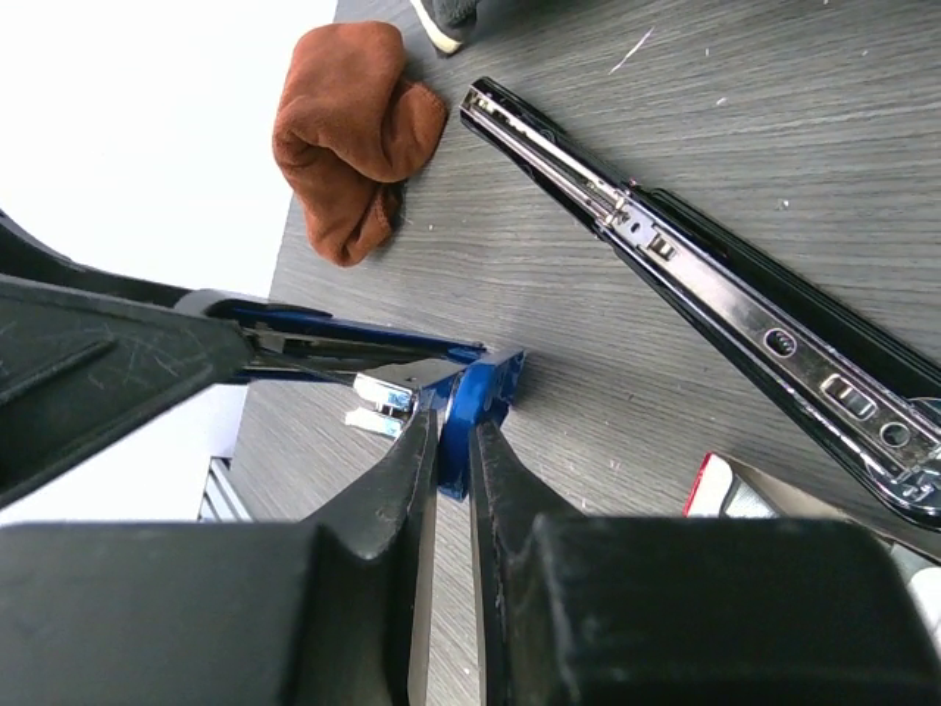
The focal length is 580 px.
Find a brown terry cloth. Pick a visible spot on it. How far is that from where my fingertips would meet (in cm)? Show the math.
Where the fingertips would meet: at (454, 429), depth ≈ 14.9 cm
Brown terry cloth: at (358, 128), depth ≈ 35.0 cm
Forward = object depth − fingertip depth = 35.0 − 14.9 = 20.1 cm
Right of the fingertips ≈ -6.1 cm
Down from the fingertips ≈ -15.8 cm
Total distance = √(forward² + right² + down²) = √(20.1² + (-6.1)² + (-15.8)²) = 26.3 cm
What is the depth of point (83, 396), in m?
0.154
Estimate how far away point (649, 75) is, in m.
0.251
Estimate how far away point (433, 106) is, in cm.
37.0
